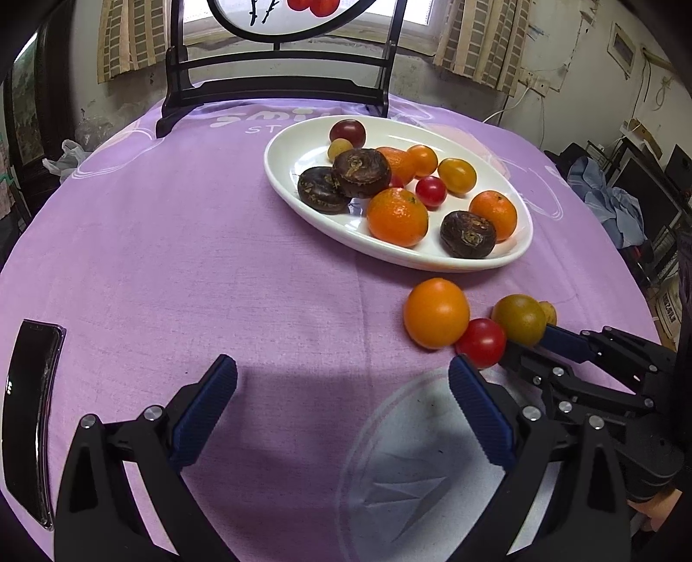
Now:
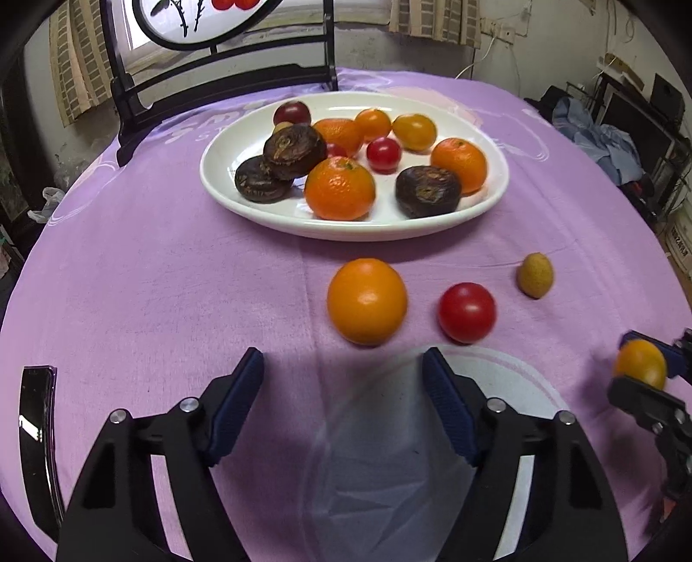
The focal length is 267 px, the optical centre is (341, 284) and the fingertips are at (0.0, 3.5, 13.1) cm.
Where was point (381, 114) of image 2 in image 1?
[431, 153]
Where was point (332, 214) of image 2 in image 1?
[392, 239]
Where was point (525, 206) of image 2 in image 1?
[539, 260]
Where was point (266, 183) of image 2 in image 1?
[331, 195]
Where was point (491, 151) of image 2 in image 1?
[521, 208]
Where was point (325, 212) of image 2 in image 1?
[386, 236]
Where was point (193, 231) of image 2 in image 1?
[246, 222]
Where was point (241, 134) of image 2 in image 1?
[299, 139]
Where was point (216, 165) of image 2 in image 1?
[277, 165]
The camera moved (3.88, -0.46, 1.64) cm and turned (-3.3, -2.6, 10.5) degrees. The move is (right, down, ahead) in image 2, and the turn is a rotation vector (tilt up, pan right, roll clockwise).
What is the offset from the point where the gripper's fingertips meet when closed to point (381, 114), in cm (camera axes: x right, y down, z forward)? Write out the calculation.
Match in image 1: (431, 153)
Lens distortion: too large to triangulate
Depth ≈ 21.0 cm
Right of the camera ≈ 3.7 cm
Down from the camera ≈ -15.9 cm
From the fingertips = (right, down, depth) − fingertips = (3.7, -15.9, 21.0) − (0.0, 3.5, 13.1) = (3.7, -19.4, 7.9) cm
Is that point where the fingertips would close? no
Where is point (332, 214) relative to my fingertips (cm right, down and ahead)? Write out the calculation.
Match in image 1: (392, 239)
Lens distortion: small
Without the rotation = (392, 239) rotated by (3.3, 2.6, -10.5) degrees = (395, 213)
Parallax in x = 395 − 332 = 63 px
Pixels from centre = 395 − 341 = 54 px
Depth = (focal length × move right − pixels from centre × move ahead) ÷ parallax = (267 × 3.88 − 54 × 1.64) ÷ 63 = (1035.96 − 88.56) ÷ 63 = 947.4 ÷ 63 = 15.0 cm
Right of the camera ≈ -0.6 cm
Down from the camera ≈ -4.1 cm
From the fingertips = (right, down, depth) − fingertips = (-0.6, -4.1, 15.0) − (0.0, 3.5, 13.1) = (-0.6, -7.6, 1.9) cm
Is that point where the fingertips would close? no
